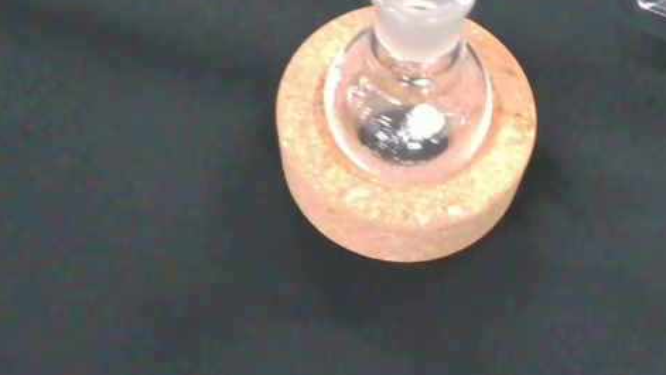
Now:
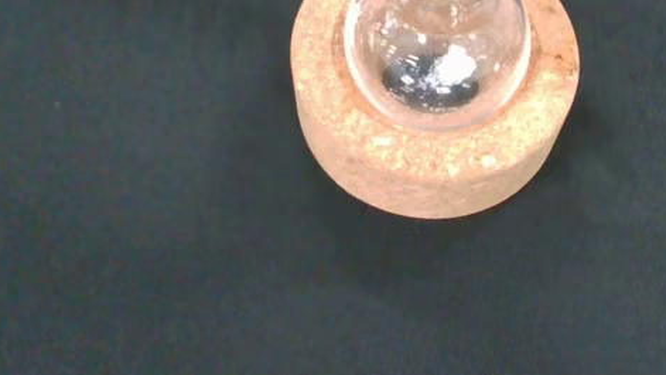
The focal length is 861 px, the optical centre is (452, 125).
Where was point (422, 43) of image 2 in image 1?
[395, 104]
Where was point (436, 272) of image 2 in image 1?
[408, 311]
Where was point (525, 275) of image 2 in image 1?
[489, 313]
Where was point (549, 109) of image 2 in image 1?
[509, 163]
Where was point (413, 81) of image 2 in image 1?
[387, 137]
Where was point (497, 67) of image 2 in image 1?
[463, 122]
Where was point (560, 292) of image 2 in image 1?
[521, 328]
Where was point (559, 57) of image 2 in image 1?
[518, 114]
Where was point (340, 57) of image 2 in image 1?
[320, 116]
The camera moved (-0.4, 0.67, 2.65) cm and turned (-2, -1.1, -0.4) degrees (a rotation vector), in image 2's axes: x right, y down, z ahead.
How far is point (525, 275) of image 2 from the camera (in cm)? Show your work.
In image 1: (489, 313)
Lens distortion: small
Without the rotation = (489, 313) rotated by (2, 1.1, 0.4) degrees = (504, 282)
Shift in x = 504 − 525 = -21 px
Pixels from centre = 504 − 452 = 52 px
Depth = (focal length × move right − pixels from centre × move ahead) ÷ shift = (861 × (-0.4) − 52 × 2.65) ÷ (-21) = (-344.4 − 137.8) ÷ (-21) = -482.2 ÷ (-21) = 23.0 cm
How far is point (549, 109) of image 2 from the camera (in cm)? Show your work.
In image 1: (509, 163)
Lens distortion: small
Without the rotation = (509, 163) rotated by (2, 1.1, 0.4) degrees = (525, 133)
Shift in x = 525 − 549 = -24 px
Pixels from centre = 525 − 452 = 73 px
Depth = (focal length × move right − pixels from centre × move ahead) ÷ shift = (861 × (-0.4) − 73 × 2.65) ÷ (-24) = (-344.4 − 193.45) ÷ (-24) = -537.85 ÷ (-24) = 22.4 cm
